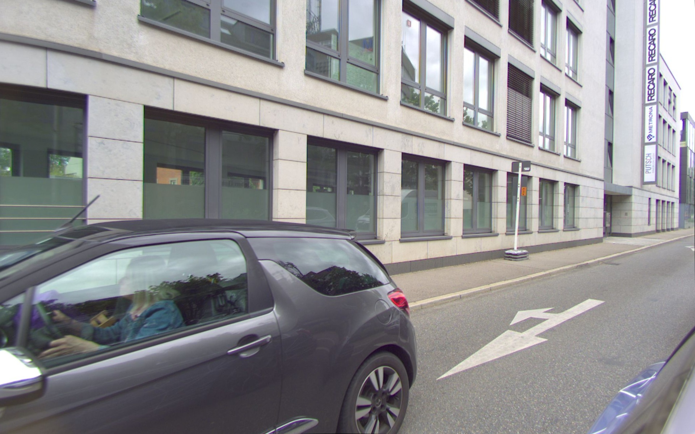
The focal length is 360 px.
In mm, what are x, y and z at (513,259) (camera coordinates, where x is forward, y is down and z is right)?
(11064, 1381, 5268)

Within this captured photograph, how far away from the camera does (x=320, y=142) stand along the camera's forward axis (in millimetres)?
7088

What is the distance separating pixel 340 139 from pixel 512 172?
7954 millimetres

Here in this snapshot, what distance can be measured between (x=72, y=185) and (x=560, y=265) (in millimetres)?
11219

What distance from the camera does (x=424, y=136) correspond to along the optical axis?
29.2ft

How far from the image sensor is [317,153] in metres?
10.3

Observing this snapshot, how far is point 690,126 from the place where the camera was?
41.9m

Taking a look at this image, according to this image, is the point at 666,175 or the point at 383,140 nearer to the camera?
the point at 383,140

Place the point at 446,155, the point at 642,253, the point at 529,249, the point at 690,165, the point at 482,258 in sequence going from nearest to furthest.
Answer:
the point at 446,155
the point at 482,258
the point at 529,249
the point at 642,253
the point at 690,165

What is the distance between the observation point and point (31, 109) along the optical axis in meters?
5.95

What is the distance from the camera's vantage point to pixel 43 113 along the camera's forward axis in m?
6.09

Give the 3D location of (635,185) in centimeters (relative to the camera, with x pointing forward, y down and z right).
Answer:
(2370, -175, 1927)

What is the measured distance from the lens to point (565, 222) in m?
15.3

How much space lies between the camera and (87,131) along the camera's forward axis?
4551 millimetres

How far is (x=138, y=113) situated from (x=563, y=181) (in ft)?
51.9

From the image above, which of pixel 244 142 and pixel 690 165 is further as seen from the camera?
pixel 690 165

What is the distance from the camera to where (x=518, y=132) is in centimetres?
1247

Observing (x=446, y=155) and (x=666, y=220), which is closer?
(x=446, y=155)

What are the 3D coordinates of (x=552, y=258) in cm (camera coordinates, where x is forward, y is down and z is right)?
(1171, 142, 682)

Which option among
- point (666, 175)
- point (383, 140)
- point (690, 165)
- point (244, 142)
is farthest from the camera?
point (690, 165)

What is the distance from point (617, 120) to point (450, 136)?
22.1 meters

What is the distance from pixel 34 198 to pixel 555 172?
1609 cm

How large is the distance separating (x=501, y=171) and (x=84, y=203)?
36.1 feet
